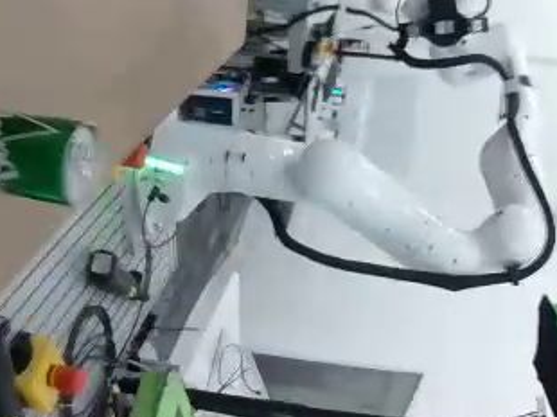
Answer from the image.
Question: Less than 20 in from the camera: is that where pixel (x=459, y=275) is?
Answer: No.

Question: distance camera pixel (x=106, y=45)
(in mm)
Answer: 653 mm.

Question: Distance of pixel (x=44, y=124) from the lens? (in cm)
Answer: 36.9 cm.

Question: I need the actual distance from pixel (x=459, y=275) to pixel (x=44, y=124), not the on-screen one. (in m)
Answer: 0.810 m.

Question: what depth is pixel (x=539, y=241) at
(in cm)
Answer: 101.5 cm.

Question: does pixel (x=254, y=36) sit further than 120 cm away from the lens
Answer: Yes.

